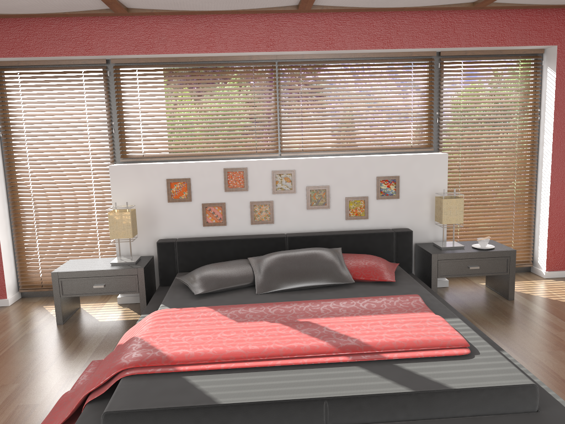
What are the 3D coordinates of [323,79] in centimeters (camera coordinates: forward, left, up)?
(436, -36, 118)

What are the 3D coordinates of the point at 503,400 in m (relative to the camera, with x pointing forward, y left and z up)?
(2.09, -0.95, -0.81)

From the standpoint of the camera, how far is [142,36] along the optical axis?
404 centimetres

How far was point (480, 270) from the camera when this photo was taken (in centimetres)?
398

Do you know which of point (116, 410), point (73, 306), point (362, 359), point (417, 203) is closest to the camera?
point (116, 410)

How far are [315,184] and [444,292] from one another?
1.47m

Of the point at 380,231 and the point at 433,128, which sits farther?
the point at 433,128

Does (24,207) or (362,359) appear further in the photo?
(24,207)

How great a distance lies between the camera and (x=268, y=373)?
2.27m

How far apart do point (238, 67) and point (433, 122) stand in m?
1.85

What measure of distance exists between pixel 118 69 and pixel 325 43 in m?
1.82

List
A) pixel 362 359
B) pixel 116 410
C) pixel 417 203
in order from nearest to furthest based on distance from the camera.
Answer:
pixel 116 410 → pixel 362 359 → pixel 417 203

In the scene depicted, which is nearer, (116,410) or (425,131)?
(116,410)

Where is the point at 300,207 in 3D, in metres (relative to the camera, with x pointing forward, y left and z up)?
(4.24, -0.16, 0.04)

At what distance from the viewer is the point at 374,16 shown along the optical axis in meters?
4.14

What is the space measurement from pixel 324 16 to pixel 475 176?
2026 mm

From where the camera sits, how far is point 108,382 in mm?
2364

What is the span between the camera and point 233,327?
2716 millimetres

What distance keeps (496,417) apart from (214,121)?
3.21 m

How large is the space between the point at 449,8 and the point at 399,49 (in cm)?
50

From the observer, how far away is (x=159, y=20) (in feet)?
13.2

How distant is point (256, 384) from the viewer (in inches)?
85.7

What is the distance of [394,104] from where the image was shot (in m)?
4.44
